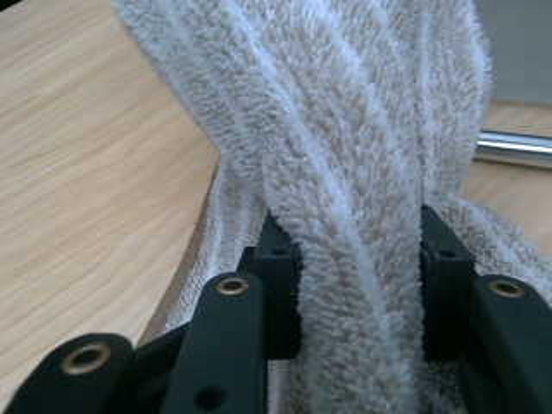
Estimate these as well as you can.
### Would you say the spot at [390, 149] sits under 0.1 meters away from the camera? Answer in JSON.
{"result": true}

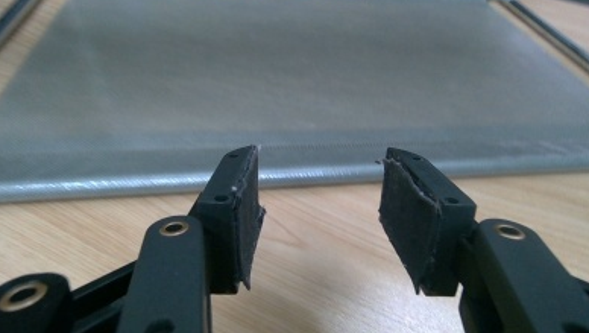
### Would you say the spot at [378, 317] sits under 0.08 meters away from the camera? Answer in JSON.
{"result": false}

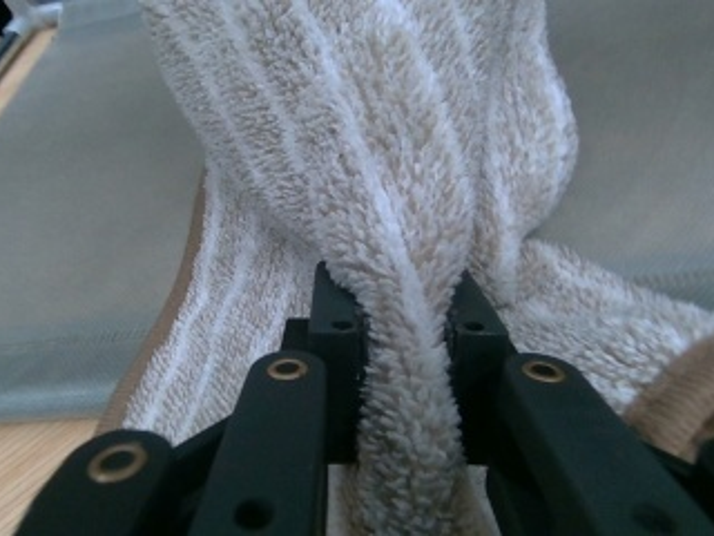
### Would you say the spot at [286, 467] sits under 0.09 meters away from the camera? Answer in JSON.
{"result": true}

